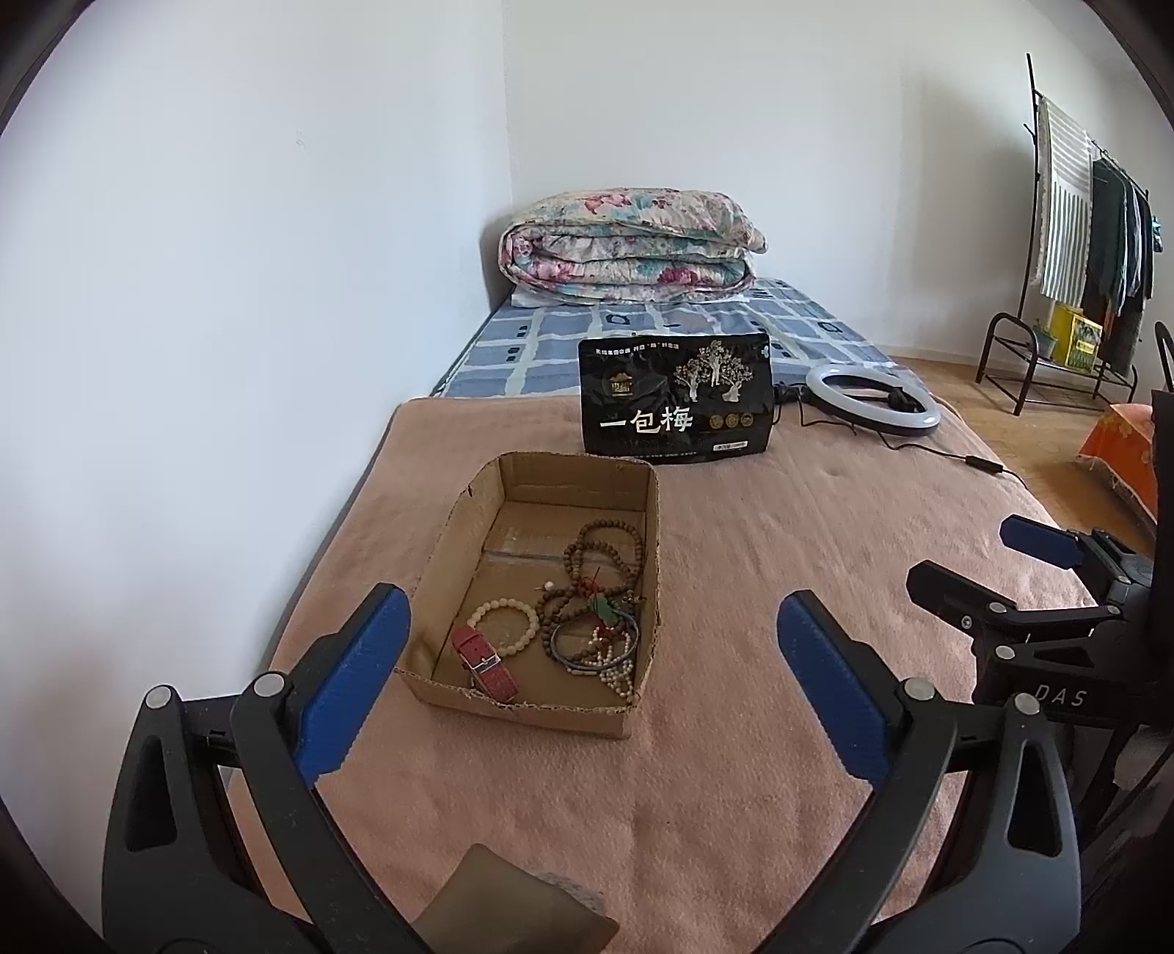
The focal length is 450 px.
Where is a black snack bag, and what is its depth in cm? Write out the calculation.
Position in the image: (662, 398)
Edge pixels: (675, 335), (677, 461)
Size in pixels = sqrt((677 - 675)^2 + (461 - 335)^2) = 126 px
True size ≈ 15.0 cm
Distance = focal length * true size / size in pixels = 450 * 15.0 / 126 = 53.6 cm
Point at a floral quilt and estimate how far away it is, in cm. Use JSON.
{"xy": [617, 243], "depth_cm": 112.1}
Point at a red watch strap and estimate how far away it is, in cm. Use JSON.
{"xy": [475, 650], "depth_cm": 27.2}
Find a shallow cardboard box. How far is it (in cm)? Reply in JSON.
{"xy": [507, 531], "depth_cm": 44.3}
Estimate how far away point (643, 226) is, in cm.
106.8
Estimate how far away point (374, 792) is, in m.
0.230
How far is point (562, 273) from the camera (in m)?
1.143
